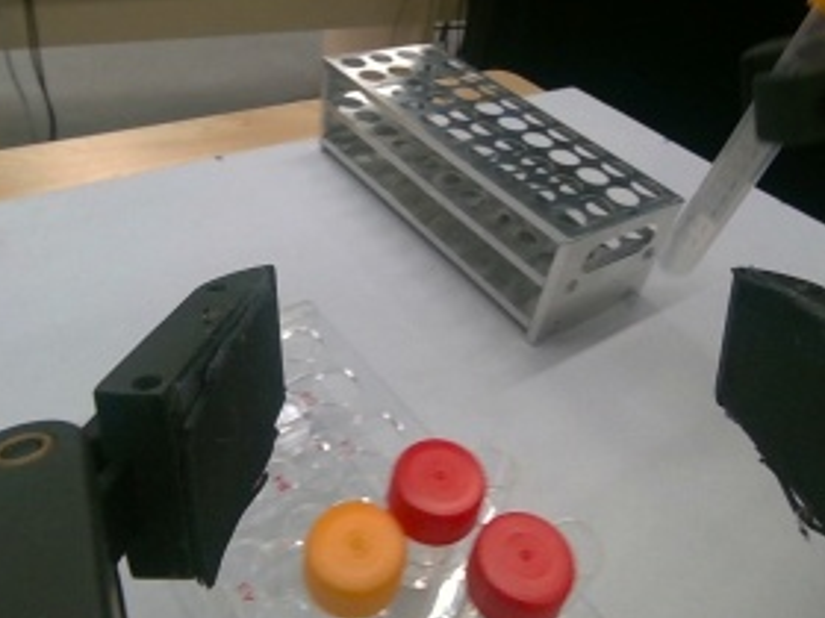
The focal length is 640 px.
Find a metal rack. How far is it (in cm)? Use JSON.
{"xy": [505, 195], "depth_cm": 34.5}
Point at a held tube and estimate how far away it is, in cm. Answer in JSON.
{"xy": [729, 183], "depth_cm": 21.3}
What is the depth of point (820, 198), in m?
1.069
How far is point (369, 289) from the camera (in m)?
0.377
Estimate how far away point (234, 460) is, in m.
0.076
